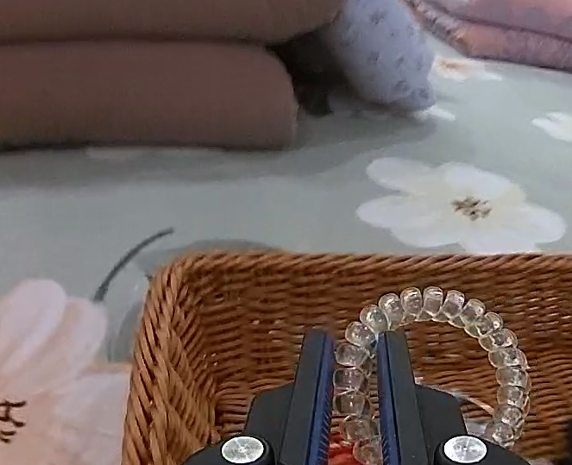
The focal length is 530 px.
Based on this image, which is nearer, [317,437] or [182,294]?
[317,437]

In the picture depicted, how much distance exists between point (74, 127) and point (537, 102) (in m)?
0.741

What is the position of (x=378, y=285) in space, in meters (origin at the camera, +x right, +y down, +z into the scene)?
(0.048, 0.028, 0.274)

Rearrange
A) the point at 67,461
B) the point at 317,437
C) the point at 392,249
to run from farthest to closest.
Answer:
the point at 392,249 → the point at 67,461 → the point at 317,437

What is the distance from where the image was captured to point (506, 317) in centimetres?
29.0

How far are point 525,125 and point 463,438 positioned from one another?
71.9 centimetres

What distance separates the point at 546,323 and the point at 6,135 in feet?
1.609

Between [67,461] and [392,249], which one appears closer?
[67,461]

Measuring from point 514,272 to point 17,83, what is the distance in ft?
1.470

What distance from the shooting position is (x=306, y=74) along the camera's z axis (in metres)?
0.722

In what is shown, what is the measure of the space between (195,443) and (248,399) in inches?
2.17

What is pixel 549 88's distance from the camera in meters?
0.935

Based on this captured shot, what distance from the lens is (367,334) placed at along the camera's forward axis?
12.6 cm

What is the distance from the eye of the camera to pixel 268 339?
273mm

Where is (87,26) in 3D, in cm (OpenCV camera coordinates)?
(-19.2, -18.9, 45.0)

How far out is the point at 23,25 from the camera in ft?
1.408

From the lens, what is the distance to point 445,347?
284 mm

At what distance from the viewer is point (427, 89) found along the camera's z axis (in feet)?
2.048

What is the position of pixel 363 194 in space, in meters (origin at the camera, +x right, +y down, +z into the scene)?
(0.069, -0.034, 0.472)

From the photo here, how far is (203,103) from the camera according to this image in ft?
1.636

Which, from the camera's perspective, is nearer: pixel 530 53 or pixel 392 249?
pixel 392 249

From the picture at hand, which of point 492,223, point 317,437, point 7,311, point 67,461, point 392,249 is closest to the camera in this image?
point 317,437

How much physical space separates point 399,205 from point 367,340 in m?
0.347
